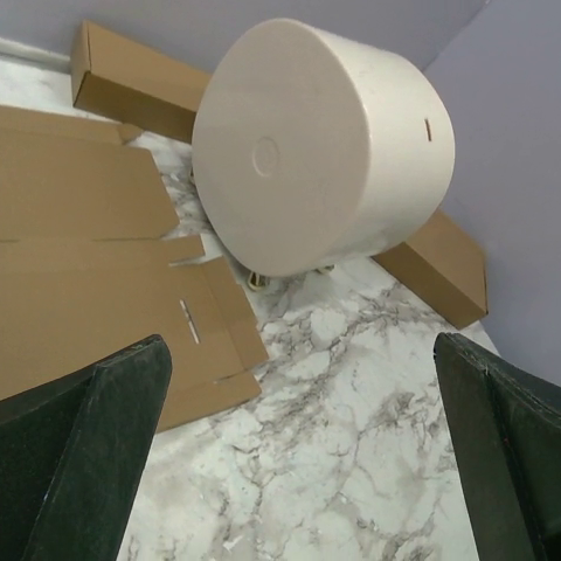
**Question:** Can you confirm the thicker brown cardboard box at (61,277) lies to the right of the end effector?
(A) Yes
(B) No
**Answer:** (B)

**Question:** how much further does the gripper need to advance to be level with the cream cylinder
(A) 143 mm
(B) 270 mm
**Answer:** (B)

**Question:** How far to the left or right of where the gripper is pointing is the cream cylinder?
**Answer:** 9 mm right.

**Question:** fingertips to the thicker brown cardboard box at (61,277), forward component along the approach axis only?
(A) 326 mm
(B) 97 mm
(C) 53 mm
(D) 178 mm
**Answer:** (D)

